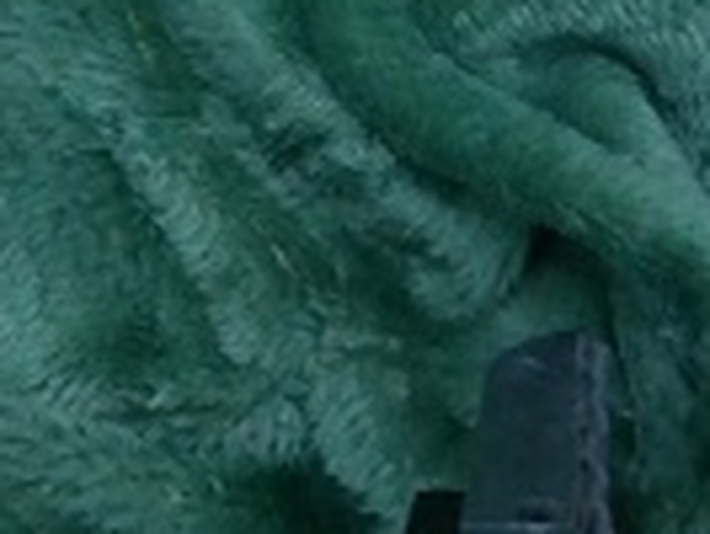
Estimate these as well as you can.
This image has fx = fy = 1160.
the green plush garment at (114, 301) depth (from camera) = 9 cm
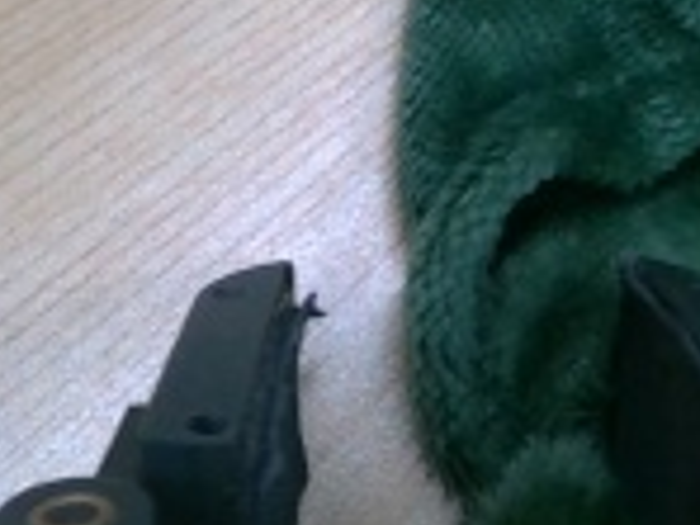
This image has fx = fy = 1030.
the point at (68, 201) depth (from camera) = 12 cm
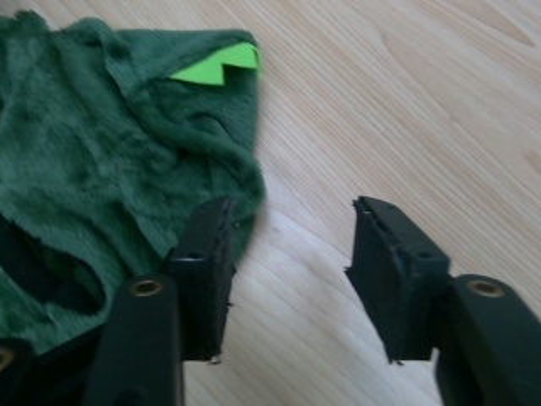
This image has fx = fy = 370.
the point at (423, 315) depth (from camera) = 7 cm
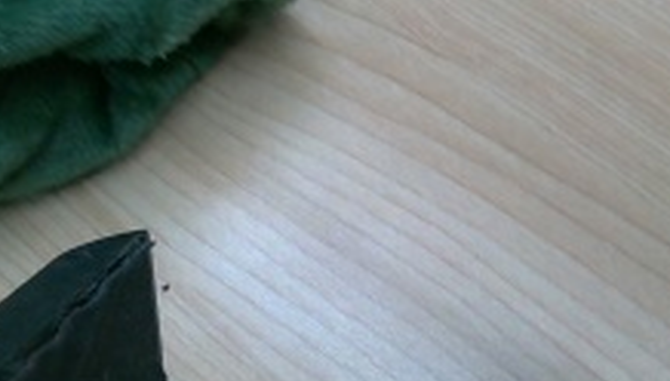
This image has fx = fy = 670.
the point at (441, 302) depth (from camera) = 14 cm
